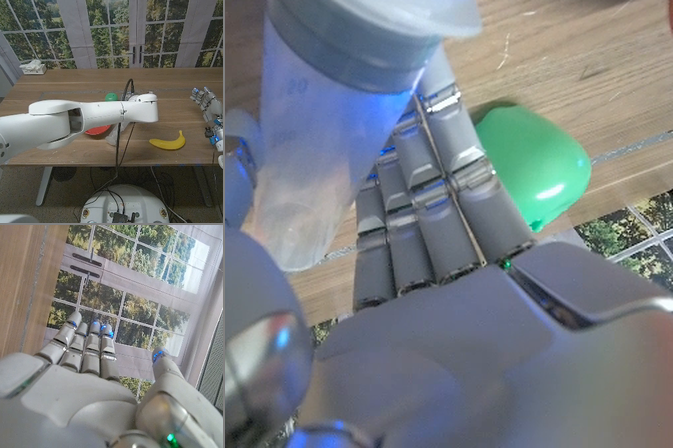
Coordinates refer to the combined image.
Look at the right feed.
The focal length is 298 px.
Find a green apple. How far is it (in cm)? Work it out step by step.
Position in the image: (535, 166)
Edge pixels: (505, 105), (568, 207)
Apparent size = √((568 − 505)² + (207 − 105)²) = 120 px
True size ≈ 6.6 cm
Depth = focal length × true size / apparent size = 298 × 6.6 / 120 = 16.4 cm
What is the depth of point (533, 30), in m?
0.146
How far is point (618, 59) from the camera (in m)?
0.189
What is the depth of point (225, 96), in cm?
11.8
